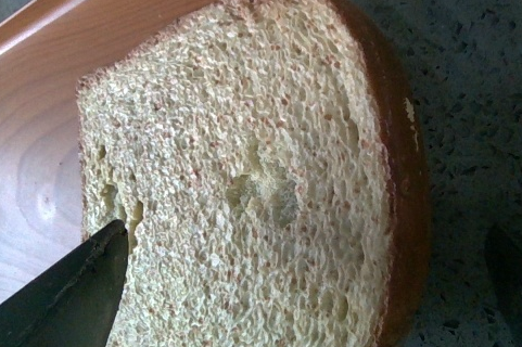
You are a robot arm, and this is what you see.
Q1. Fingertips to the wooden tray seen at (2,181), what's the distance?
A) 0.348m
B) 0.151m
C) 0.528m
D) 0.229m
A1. D

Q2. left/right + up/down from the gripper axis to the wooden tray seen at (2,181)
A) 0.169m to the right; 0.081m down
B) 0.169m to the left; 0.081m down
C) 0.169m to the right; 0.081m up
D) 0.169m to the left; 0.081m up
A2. B

